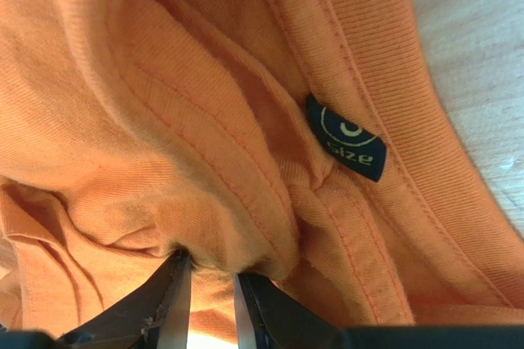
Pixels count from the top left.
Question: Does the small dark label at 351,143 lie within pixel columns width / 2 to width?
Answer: Yes.

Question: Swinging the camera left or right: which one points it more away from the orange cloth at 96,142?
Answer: Right.

